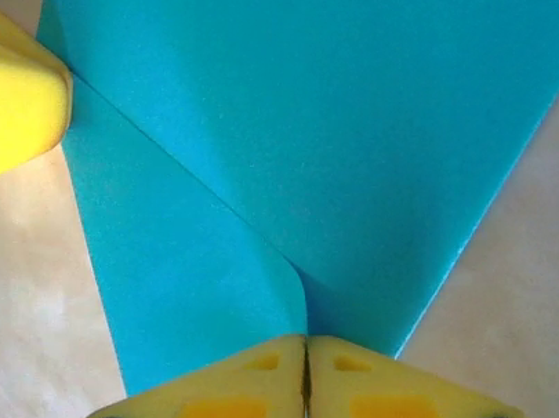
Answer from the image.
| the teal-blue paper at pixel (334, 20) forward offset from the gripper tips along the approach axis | 15 millimeters |
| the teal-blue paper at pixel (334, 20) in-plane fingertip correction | right: 4 millimeters / up: 55 millimeters |
